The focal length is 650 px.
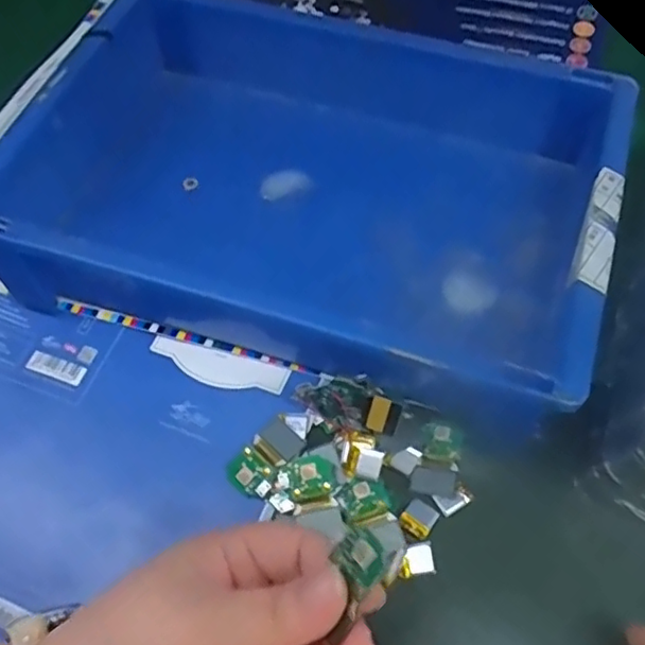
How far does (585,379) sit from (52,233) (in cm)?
24.6

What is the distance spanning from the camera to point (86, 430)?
326 mm

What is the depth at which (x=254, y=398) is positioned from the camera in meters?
0.33

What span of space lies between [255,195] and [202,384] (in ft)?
0.39

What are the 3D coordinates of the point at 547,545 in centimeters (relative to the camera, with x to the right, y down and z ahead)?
(10.8, 10.7, 30.5)

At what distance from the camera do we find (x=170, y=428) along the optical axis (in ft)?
1.06

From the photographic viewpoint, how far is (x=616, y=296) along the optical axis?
347 mm

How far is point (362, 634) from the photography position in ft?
0.67

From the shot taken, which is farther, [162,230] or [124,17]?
[124,17]

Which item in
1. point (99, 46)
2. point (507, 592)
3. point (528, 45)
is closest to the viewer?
point (507, 592)

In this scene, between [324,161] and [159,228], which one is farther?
[324,161]

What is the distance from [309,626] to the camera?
0.20m

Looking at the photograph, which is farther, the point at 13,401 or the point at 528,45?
the point at 528,45

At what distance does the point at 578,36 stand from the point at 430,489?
1.199 ft

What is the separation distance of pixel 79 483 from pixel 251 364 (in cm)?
10.3

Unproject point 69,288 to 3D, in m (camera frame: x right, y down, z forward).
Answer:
(-0.135, -0.018, 0.351)

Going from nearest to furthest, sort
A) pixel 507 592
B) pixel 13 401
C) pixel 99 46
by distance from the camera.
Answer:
pixel 507 592, pixel 13 401, pixel 99 46

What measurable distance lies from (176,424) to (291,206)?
0.469 ft

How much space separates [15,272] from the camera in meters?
0.34

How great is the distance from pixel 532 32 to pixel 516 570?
1.265ft

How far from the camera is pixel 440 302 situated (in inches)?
13.46

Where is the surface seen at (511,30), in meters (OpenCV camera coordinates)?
(0.140, -0.215, 0.498)

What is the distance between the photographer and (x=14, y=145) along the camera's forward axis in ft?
1.12
